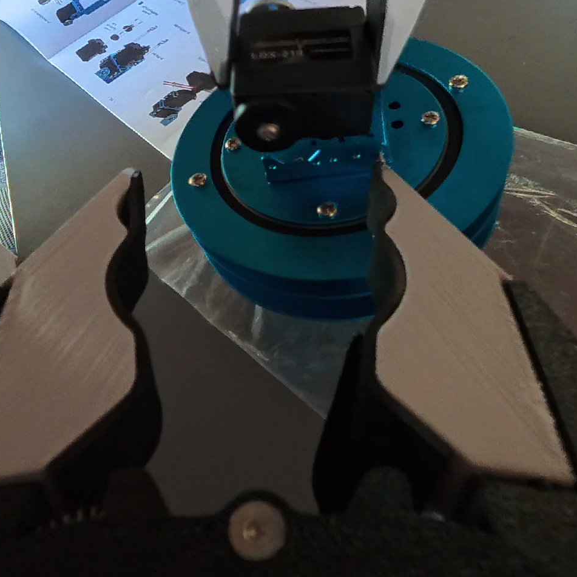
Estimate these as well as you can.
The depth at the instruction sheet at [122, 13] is 0.39 m.
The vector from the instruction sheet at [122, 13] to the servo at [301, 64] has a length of 0.35 m.
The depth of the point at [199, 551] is 0.05 m.
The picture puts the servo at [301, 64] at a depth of 0.13 m.
